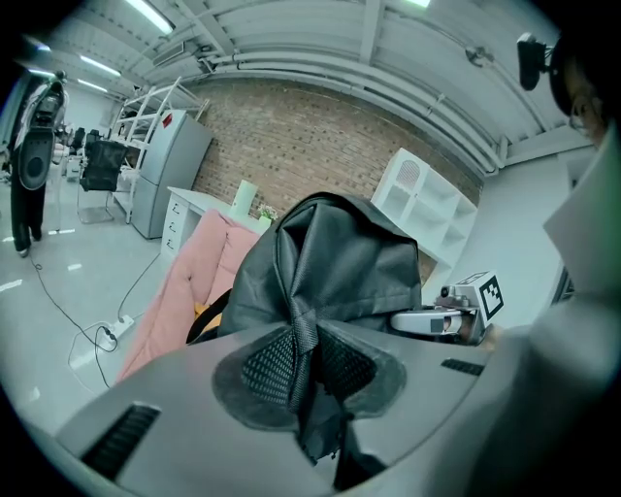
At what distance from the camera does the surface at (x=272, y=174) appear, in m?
1.5 meters
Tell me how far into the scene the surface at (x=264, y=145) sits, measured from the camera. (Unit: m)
1.4 meters
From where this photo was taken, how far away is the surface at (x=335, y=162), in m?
1.4 meters
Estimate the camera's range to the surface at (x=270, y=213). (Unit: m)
1.4 meters
